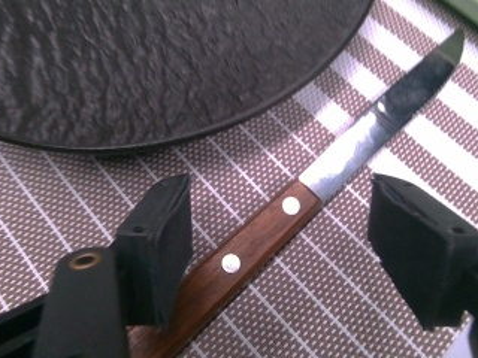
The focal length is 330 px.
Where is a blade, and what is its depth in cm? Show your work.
Pixel: (392, 109)
Edge pixels: (377, 102), (402, 127)
Size in the image = √((402 − 377)² + (127 − 102)²) = 35 px
Physical size ≈ 1.4 cm
Depth = focal length × physical size ÷ size in the image = 330 × 1.4 ÷ 35 = 13.2 cm
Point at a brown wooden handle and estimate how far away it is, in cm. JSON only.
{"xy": [212, 287], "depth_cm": 9.4}
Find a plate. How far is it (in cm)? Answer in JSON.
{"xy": [97, 76], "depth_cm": 12.0}
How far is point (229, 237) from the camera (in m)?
0.114
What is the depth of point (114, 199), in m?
0.120
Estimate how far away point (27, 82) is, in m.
0.115
